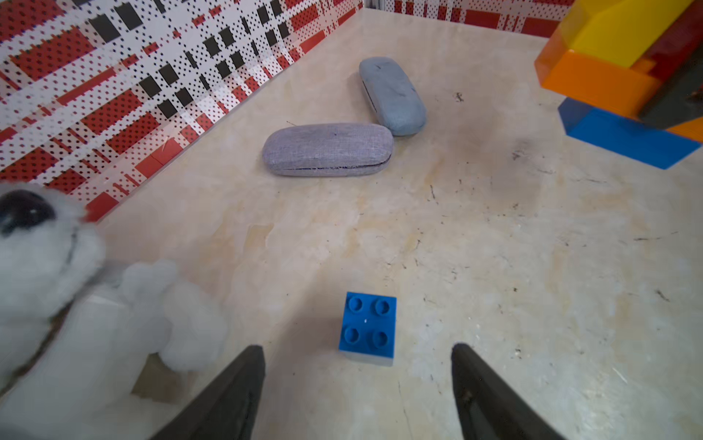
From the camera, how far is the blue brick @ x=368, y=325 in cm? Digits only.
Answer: 14.4
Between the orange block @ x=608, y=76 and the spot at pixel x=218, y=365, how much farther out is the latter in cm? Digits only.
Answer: 8.4
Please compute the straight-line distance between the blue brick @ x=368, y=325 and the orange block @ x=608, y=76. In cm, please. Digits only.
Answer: 17.9
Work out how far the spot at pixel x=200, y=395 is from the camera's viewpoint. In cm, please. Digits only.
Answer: 7.0
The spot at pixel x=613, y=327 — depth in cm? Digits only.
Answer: 19.5
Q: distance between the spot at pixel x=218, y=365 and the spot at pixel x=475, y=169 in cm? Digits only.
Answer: 31.9
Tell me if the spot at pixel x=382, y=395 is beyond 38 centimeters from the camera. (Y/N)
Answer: N
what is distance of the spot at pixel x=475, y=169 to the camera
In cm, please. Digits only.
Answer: 28.8
